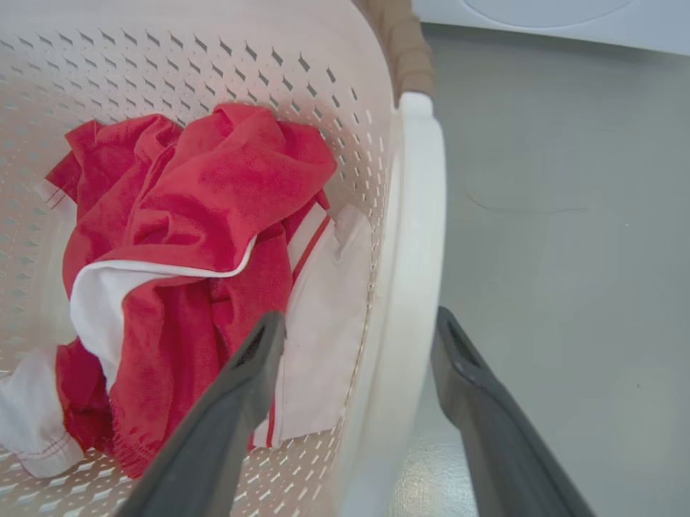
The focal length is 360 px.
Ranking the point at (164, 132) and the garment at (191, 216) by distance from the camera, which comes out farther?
the point at (164, 132)
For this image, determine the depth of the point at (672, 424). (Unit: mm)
around 203 millimetres
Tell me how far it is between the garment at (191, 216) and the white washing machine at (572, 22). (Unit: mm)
around 215 millimetres
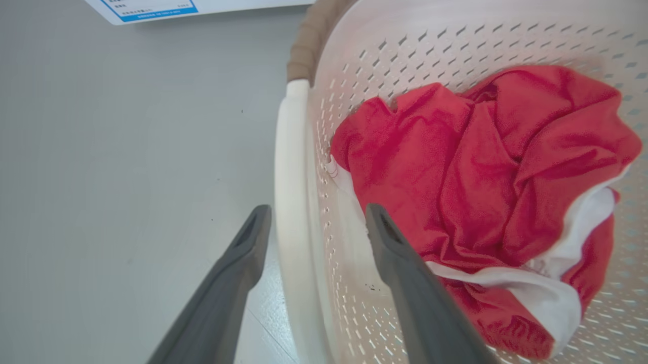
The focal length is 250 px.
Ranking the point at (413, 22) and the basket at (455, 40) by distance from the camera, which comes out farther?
the basket at (455, 40)
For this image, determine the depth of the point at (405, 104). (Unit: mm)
around 206 millimetres
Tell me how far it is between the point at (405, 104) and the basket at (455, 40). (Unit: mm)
around 59 millimetres
